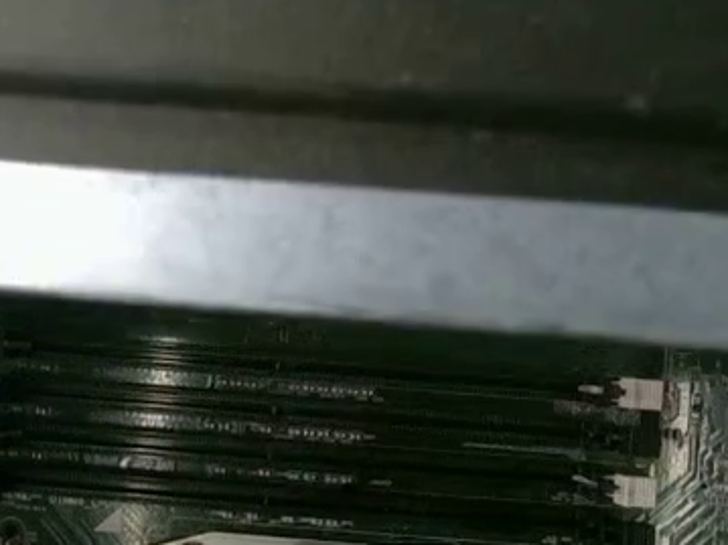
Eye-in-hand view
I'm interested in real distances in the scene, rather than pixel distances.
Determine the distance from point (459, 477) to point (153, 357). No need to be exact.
Approximately 3 inches.
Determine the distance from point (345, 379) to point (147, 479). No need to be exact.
Approximately 2 inches.
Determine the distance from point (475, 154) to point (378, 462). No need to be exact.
Approximately 6 inches.
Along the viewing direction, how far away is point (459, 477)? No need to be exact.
Approximately 7 inches.
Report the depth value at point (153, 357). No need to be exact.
Approximately 7 inches.
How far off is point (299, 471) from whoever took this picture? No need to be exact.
Approximately 7 inches.
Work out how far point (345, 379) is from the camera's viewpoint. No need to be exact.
Approximately 7 inches.
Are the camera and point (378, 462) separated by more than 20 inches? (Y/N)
N.
